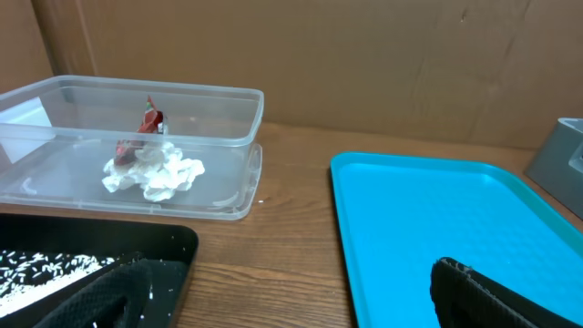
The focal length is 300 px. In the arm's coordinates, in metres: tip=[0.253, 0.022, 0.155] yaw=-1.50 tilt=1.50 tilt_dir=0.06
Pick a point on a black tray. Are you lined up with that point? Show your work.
Black tray: at (49, 235)
Going straight down, the gripper lands: below the image
Error right in the image ≈ -0.225 m
Error up in the image ≈ 0.149 m
Image right, in the arm's axes = (cos(yaw), sin(yaw)) = (cos(-1.50), sin(-1.50)) = (0.071, -0.997)
Image up, in the arm's axes = (-sin(yaw), cos(yaw)) = (0.997, 0.071)
Move = error right · image right + error up · image up = -0.225 · (0.071, -0.997) + 0.149 · (0.997, 0.071) = (0.133, 0.235) m
New position = tip + move = (0.253, 0.022) + (0.133, 0.235) = (0.386, 0.257) m
Length of the move = √(0.133² + 0.235²) = 0.270 m
Lined up (within 0.02 m)? 0.270 ≥ 0.02, so no
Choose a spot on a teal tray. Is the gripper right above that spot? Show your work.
Teal tray: at (428, 209)
Going straight down, the gripper lands: below the image
Error right in the image ≈ 0.206 m
Error up in the image ≈ 0.259 m
Image right, in the arm's axes = (cos(yaw), sin(yaw)) = (cos(-1.50), sin(-1.50)) = (0.071, -0.997)
Image up, in the arm's axes = (-sin(yaw), cos(yaw)) = (0.997, 0.071)
Move = error right · image right + error up · image up = 0.206 · (0.071, -0.997) + 0.259 · (0.997, 0.071) = (0.273, -0.187) m
New position = tip + move = (0.253, 0.022) + (0.273, -0.187) = (0.526, -0.165) m
Length of the move = √(0.273² + (-0.187)²) = 0.331 m
Lined up (within 0.02 m)? 0.331 ≥ 0.02, so no
